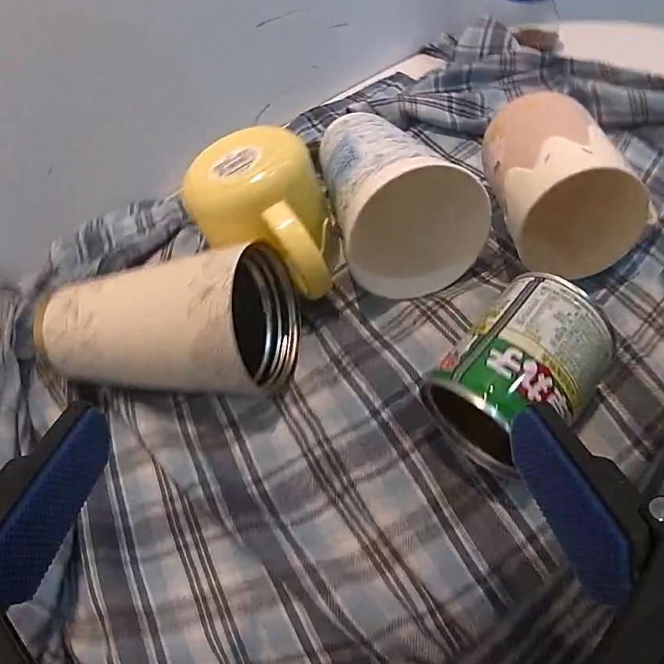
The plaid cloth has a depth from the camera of 7.6 inches.
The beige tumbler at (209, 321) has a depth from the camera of 9.0 inches.
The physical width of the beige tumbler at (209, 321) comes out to 2.8 inches.
